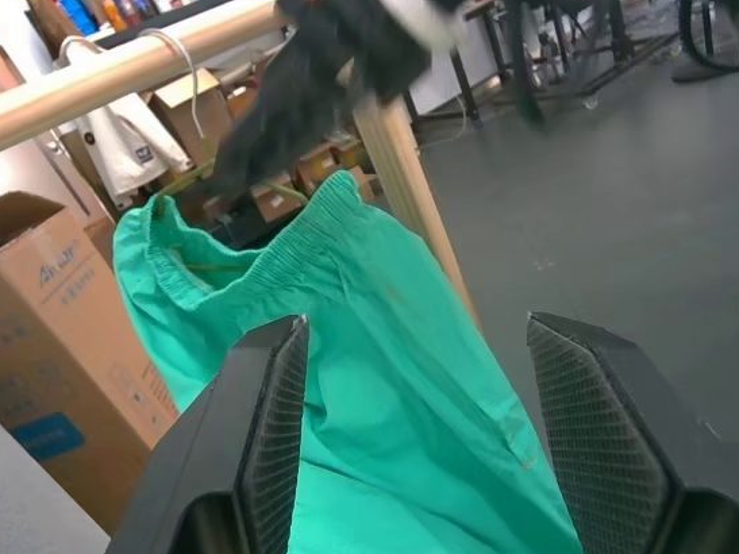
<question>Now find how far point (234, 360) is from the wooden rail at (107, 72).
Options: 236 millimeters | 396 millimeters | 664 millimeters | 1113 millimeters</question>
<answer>396 millimeters</answer>
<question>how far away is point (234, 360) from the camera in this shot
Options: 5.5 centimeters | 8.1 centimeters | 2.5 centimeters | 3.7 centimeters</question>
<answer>8.1 centimeters</answer>
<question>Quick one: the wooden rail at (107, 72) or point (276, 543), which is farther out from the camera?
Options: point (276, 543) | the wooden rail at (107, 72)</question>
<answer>the wooden rail at (107, 72)</answer>
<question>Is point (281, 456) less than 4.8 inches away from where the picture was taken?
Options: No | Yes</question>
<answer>Yes</answer>
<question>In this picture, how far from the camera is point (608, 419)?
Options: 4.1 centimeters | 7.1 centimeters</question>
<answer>7.1 centimeters</answer>
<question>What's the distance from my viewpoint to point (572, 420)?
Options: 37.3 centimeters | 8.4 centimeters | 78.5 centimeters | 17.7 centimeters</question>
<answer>8.4 centimeters</answer>
